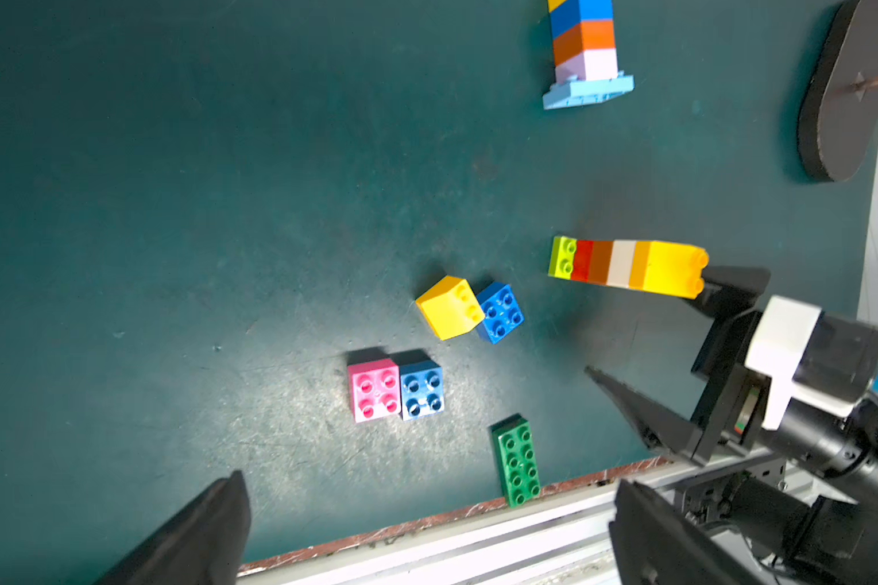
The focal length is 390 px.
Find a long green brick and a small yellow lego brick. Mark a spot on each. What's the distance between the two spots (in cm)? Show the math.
Long green brick: at (512, 437), depth ~ 31.5 cm
Small yellow lego brick: at (447, 303), depth ~ 26.2 cm
Gap across the image ~ 11.8 cm
Depth gap = 31.5 - 26.2 = 5.3 cm
Distance = sqrt(gap across the image**2 + depth gap**2) = sqrt(11.8**2 + 5.3**2) = 12.9 cm
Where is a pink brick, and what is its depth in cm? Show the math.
Location: (374, 377)
Edge pixels: (371, 362), (380, 416)
Span in pixels = sqrt((380 - 371)**2 + (416 - 362)**2) = 55 px
True span ~ 3.5 cm
Depth = focal length * true span / span in pixels = 390 * 3.5 / 55 = 24.8 cm
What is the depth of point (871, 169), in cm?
51.4
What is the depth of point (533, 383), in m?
0.330
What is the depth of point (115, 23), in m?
0.197
